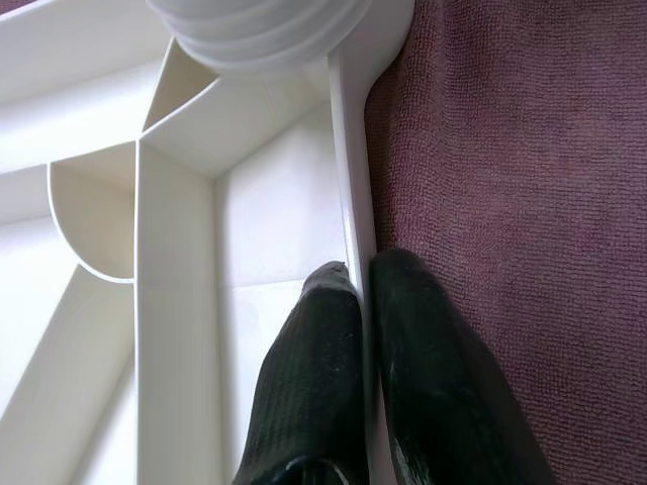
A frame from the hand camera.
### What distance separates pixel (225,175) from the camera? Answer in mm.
Maybe 148mm.

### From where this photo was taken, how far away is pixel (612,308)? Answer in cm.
It's about 8.9cm away.

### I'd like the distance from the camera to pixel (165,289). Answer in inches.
I'd say 4.9in.

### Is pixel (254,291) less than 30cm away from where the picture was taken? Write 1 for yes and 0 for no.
1

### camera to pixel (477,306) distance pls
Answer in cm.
The camera is 9.9cm from pixel (477,306).

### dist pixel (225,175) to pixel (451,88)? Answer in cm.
Roughly 8.0cm.

